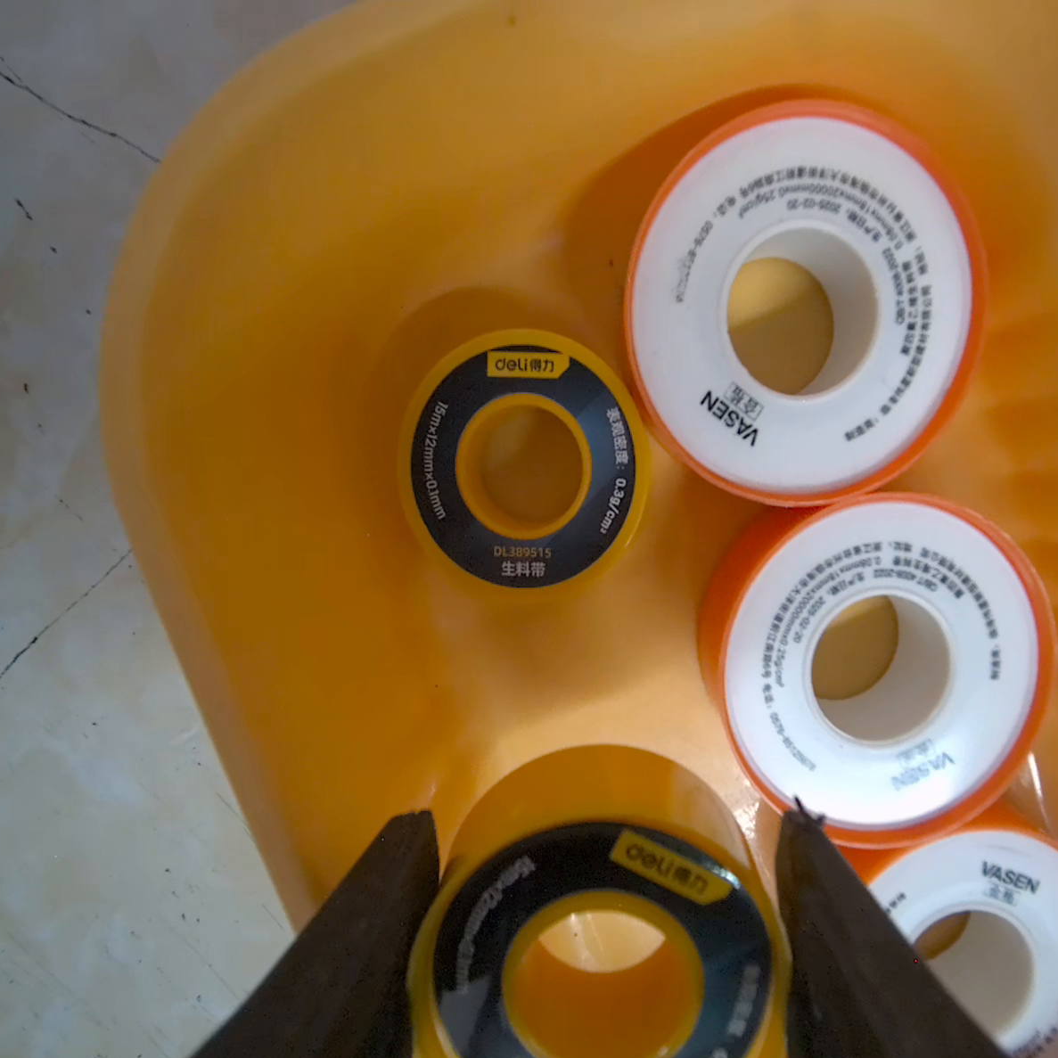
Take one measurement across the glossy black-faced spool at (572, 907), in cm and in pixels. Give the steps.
Real span ~ 4.4 cm
Opposite edges: (433, 907), (774, 907)
Span in pixels = 774 - 433 = 341 px
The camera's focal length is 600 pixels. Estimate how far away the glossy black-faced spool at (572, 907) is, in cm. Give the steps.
Depth = focal length * real span / span in pixels = 600 * 4.4 / 341 = 7.7 cm
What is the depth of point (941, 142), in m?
0.116
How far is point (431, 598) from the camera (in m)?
0.135
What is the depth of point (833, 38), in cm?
10.2
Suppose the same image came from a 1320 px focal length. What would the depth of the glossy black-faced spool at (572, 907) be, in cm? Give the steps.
Depth = focal length * real span / span in pixels = 1320 * 4.4 / 341 = 17.0 cm
